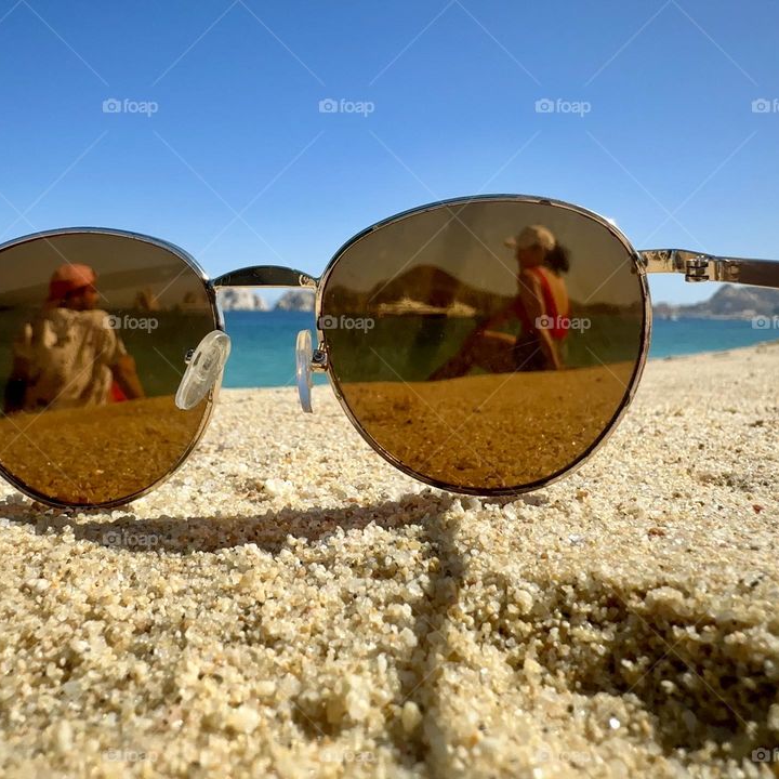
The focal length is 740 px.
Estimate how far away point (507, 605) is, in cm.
8.6
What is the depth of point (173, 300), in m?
0.123
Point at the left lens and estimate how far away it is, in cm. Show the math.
Pixel: (484, 340)
Edge pixels: (328, 353), (646, 324)
Size in pixels = √((646 - 328)² + (353 - 324)²) = 319 px
Real size ≈ 5.1 cm
Distance from the camera = focal length × real size / size in pixels = 740 × 5.1 / 319 = 11.8 cm
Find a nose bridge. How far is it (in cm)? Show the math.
Pixel: (265, 277)
Edge pixels: (210, 282), (316, 278)
Size in pixels = √((316 - 210)² + (282 - 278)²) = 106 px
Real size ≈ 1.7 cm
Distance from the camera = focal length × real size / size in pixels = 740 × 1.7 / 106 = 11.9 cm
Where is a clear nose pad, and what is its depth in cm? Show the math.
Pixel: (304, 369)
Edge pixels: (303, 330), (305, 412)
Size in pixels = √((305 - 303)² + (412 - 330)²) = 82 px
Real size ≈ 1.4 cm
Distance from the camera = focal length × real size / size in pixels = 740 × 1.4 / 82 = 12.6 cm
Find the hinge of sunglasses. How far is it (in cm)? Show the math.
Pixel: (690, 264)
Edge pixels: (639, 256), (739, 272)
Size in pixels = √((739 - 639)² + (272 - 256)²) = 101 px
Real size ≈ 1.5 cm
Distance from the camera = focal length × real size / size in pixels = 740 × 1.5 / 101 = 11.0 cm
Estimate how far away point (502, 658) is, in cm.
8.1
